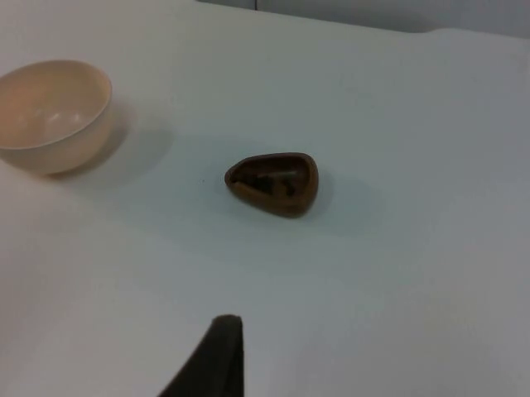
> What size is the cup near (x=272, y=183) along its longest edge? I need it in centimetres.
I'd say 9.1 cm.
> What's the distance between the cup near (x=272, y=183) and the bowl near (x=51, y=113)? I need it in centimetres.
About 27.9 cm.
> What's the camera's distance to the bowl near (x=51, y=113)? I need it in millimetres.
The bowl near (x=51, y=113) sits about 589 mm away.
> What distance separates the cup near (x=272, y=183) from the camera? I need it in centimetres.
Around 51.0 cm.
